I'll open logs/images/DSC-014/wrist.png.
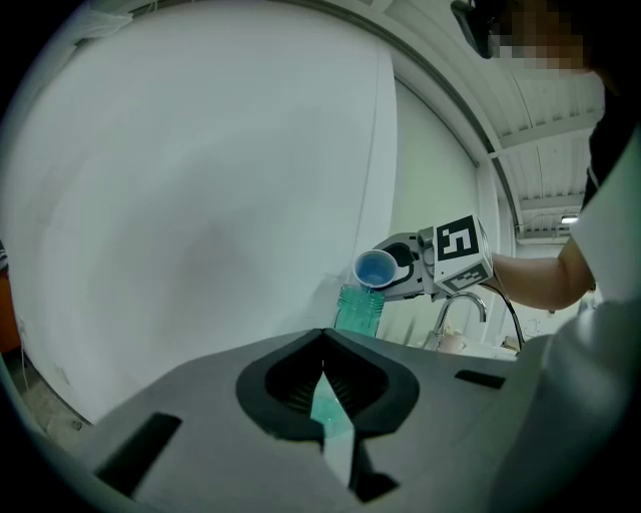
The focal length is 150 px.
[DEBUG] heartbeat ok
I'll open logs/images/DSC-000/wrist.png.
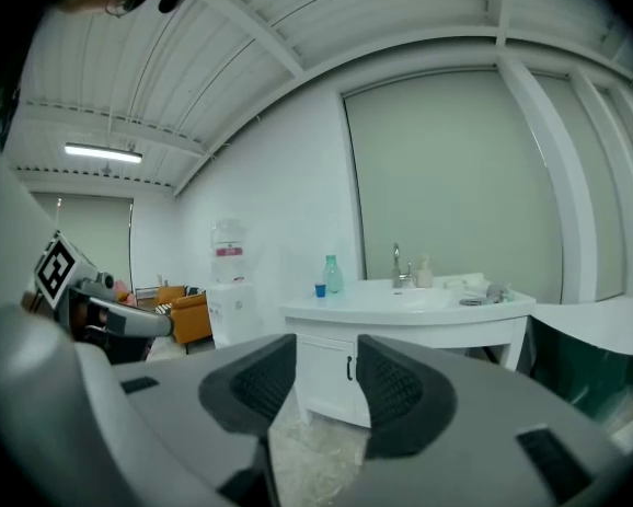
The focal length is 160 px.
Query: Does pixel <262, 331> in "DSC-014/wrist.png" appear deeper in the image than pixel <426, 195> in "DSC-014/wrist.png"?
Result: No
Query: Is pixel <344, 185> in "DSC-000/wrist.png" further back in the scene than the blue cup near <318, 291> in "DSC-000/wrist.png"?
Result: Yes
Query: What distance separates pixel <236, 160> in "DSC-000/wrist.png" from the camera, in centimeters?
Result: Somewhere near 192.7 centimeters.
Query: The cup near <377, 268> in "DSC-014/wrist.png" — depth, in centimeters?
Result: Around 27.1 centimeters.
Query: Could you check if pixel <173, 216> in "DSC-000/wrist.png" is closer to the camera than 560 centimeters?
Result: Yes
